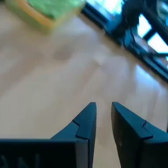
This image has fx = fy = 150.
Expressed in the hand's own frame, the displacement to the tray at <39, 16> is 163 mm to the left, 96 mm up and 404 mm forward.
